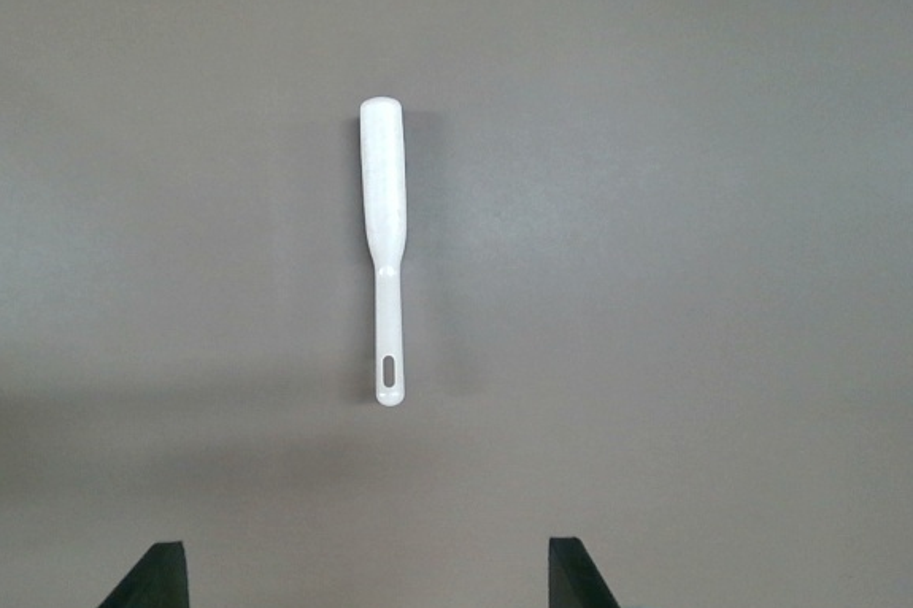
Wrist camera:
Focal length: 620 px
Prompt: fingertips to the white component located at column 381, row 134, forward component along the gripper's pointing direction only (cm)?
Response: 40.8 cm

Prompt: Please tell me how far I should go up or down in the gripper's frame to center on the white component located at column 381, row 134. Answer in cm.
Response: up 18.5 cm

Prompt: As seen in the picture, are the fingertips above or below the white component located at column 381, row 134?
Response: below

